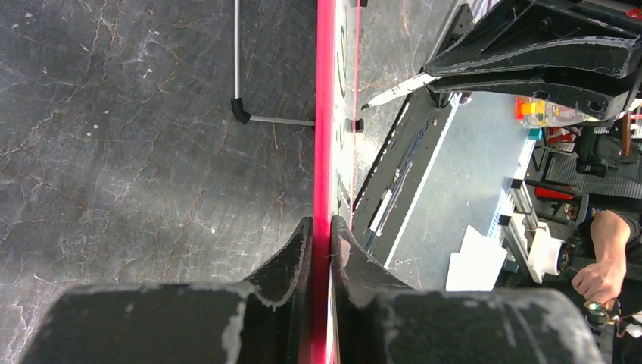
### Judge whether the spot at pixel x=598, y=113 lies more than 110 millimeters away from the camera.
Yes.

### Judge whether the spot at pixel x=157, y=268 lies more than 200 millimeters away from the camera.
Yes.

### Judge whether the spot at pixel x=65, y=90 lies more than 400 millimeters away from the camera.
No.

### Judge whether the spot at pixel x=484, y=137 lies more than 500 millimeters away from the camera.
Yes.

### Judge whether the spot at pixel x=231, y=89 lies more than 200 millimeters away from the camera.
Yes.

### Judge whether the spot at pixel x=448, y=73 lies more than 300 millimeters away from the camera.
No.

